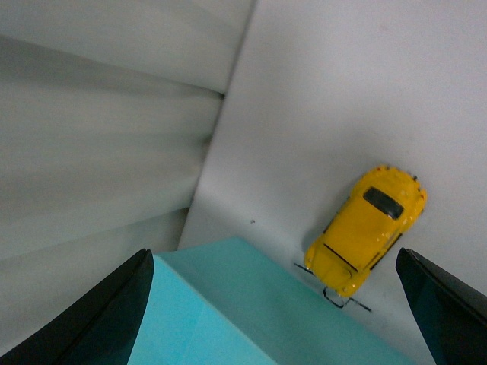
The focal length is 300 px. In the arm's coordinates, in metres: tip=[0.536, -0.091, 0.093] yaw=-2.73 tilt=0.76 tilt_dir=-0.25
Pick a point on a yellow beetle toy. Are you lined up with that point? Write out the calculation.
Yellow beetle toy: at (367, 226)
Spot straight below the gripper: (366, 208)
Offset right in the picture ≈ 0.001 m
Offset up in the picture ≈ -0.012 m
Picture right, in the arm's axes = (cos(yaw), sin(yaw)) = (cos(-2.73), sin(-2.73)) = (-0.916, -0.400)
Picture up, in the arm's axes = (-sin(yaw), cos(yaw)) = (0.400, -0.916)
Move = offset right × picture right + offset up × picture up = 0.001 × (-0.916, -0.400) + (-0.012) × (0.400, -0.916) = (-0.006, 0.011) m
Goal = tip + move = (0.536, -0.091) + (-0.006, 0.011) = (0.530, -0.080) m
Distance to move = √((-0.006)² + 0.011²) = 0.013 m
Lined up (within 0.02 m)? 0.013 < 0.02, so yes
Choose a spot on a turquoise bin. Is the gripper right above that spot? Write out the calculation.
Turquoise bin: at (243, 312)
Spot straight below the gripper: (366, 208)
Offset right in the picture ≈ -0.060 m
Offset up in the picture ≈ -0.069 m
Picture right, in the arm's axes = (cos(yaw), sin(yaw)) = (cos(-2.73), sin(-2.73)) = (-0.916, -0.400)
Picture up, in the arm's axes = (-sin(yaw), cos(yaw)) = (0.400, -0.916)
Move = offset right × picture right + offset up × picture up = -0.060 × (-0.916, -0.400) + (-0.069) × (0.400, -0.916) = (0.027, 0.087) m
Goal = tip + move = (0.536, -0.091) + (0.027, 0.087) = (0.563, -0.004) m
Distance to move = √(0.027² + 0.087²) = 0.091 m
Lined up (within 0.02 m)? 0.091 ≥ 0.02, so no
